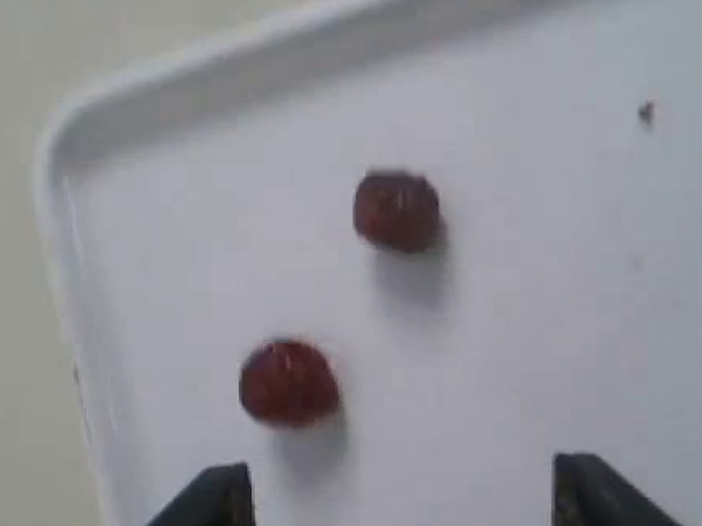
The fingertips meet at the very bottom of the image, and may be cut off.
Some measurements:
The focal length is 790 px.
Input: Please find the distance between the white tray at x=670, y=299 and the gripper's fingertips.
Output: 4.9 inches
